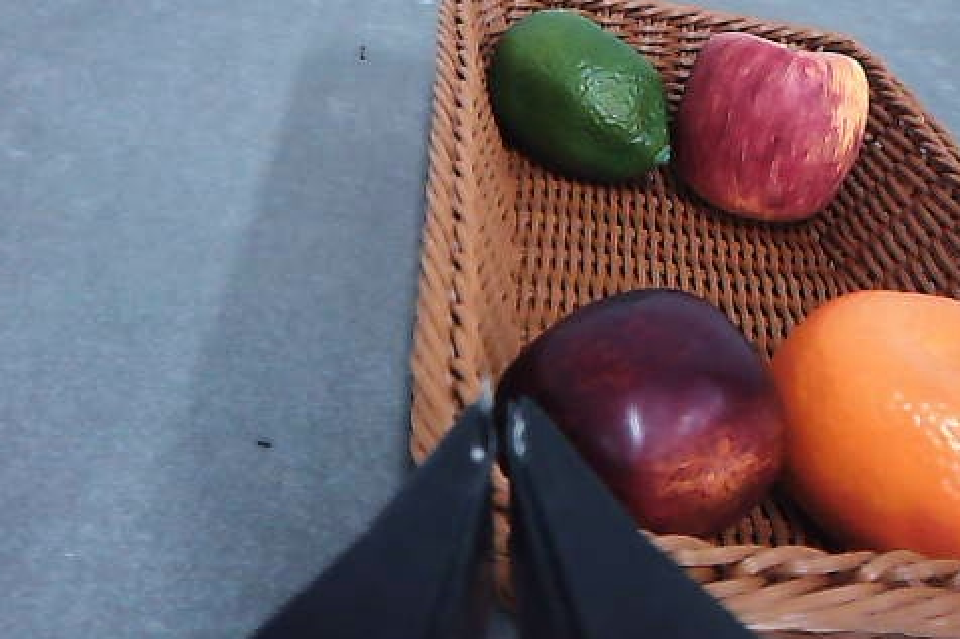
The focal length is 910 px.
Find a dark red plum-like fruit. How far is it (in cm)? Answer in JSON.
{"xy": [656, 408], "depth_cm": 20.1}
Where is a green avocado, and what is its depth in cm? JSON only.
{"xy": [577, 95], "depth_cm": 34.7}
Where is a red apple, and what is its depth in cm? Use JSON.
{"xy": [769, 123], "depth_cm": 33.4}
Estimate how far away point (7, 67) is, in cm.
38.7
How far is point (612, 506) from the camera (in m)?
0.10
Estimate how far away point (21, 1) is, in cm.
43.7
